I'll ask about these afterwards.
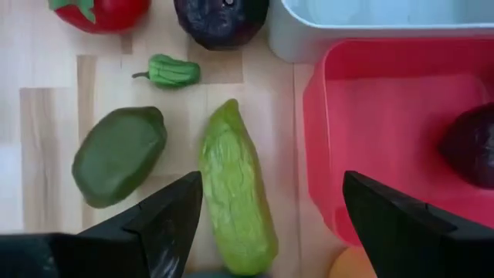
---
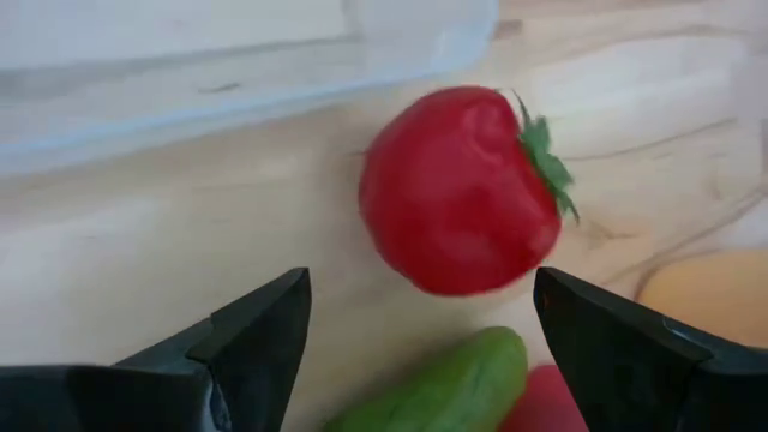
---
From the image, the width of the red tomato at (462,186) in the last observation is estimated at six centimetres.
